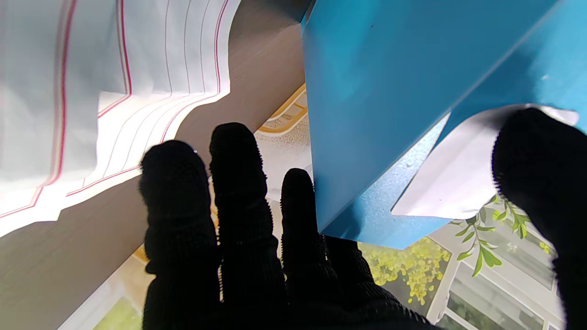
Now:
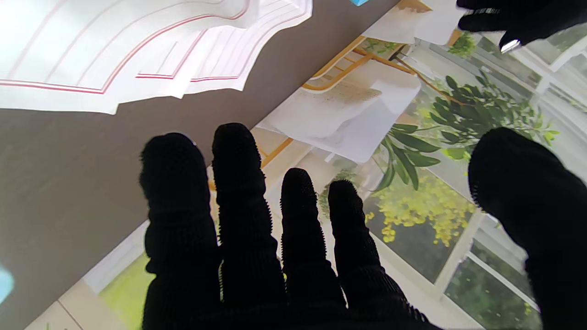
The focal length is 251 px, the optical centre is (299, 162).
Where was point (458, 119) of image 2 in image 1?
hidden
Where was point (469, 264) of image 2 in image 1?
[447, 323]
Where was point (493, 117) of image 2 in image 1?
hidden
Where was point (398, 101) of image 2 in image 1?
hidden
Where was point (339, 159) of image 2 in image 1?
hidden
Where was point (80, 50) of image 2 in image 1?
out of view
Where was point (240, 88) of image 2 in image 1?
hidden
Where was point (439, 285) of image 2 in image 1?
out of view
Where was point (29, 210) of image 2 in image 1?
out of view
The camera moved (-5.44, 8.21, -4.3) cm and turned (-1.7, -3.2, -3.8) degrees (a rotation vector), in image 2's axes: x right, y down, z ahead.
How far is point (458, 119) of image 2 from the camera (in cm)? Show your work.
In image 1: hidden, so can't triangulate
Depth ≈ 56.0 cm
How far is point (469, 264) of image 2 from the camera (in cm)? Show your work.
In image 1: (447, 323)
Lens distortion: small
With the camera's turn undone = (447, 323) rotated by (1.7, 3.2, 3.8) degrees = (452, 328)
Parallax in y = 328 - 264 = 64 px
Pixels from centre = 328 - 162 = 166 px
Depth = (focal length · move down - pixels from centre · move ahead) / parallax = (251 · 8.21 - 166 · (-4.3)) / 64 = (2060.71 - (-713.8)) / 64 = 2774.51 / 64 = 43.4 cm
